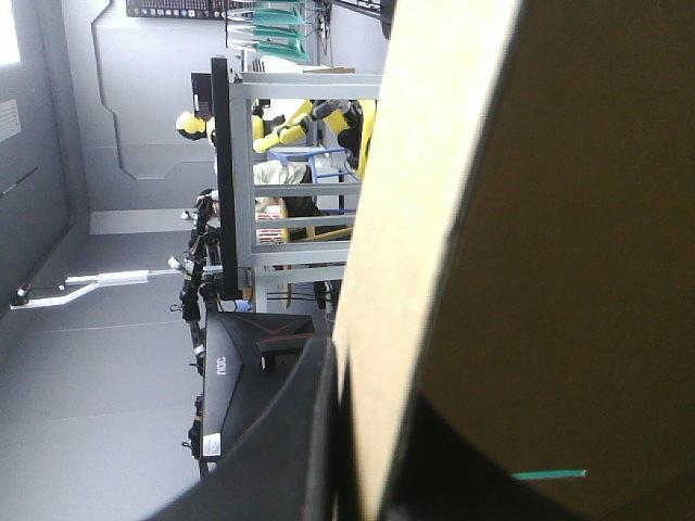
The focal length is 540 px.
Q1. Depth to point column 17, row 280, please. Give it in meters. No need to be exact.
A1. 4.22

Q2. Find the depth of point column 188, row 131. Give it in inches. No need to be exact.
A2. 131

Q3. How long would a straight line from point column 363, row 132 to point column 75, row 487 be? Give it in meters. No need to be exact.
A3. 2.40

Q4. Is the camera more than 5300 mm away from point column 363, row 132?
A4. no

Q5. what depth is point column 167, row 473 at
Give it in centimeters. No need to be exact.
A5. 276

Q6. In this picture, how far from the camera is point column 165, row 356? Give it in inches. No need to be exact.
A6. 138

